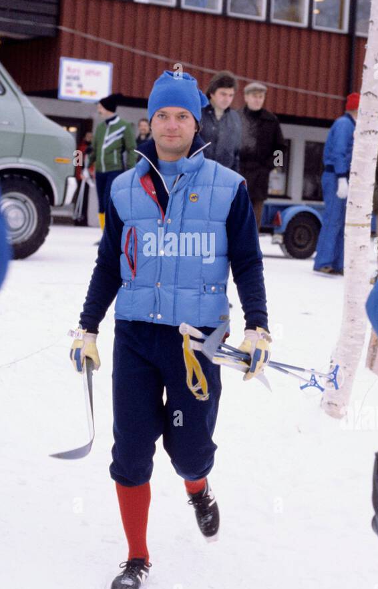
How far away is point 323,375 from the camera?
4411 millimetres

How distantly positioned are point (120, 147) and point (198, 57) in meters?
8.11

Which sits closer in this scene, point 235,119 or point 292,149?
point 235,119

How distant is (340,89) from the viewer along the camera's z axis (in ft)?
69.1

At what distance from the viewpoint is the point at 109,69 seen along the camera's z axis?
18.4 m

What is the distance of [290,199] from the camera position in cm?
2260

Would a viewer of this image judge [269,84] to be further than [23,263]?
Yes

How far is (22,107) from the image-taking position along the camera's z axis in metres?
10.3

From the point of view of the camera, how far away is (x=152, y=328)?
3900 mm

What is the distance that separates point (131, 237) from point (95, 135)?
834cm

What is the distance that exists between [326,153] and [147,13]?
8.77m

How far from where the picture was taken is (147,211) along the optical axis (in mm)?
3898

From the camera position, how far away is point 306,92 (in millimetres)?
20596

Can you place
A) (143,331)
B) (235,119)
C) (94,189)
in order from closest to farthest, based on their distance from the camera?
1. (143,331)
2. (235,119)
3. (94,189)

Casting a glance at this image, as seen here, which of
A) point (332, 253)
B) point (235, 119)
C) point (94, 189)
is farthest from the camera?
point (94, 189)

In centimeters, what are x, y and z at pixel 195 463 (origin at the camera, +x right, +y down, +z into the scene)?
(3, 67, 408)

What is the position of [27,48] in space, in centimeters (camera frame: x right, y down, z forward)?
(-300, -458, 1891)

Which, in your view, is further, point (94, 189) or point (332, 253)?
point (94, 189)

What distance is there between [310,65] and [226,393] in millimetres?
15058

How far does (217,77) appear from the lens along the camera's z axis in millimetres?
8449

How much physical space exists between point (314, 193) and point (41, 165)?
43.4 ft

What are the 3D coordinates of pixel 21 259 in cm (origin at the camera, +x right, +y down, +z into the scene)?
(-169, -35, 1032)

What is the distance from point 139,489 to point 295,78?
1735cm
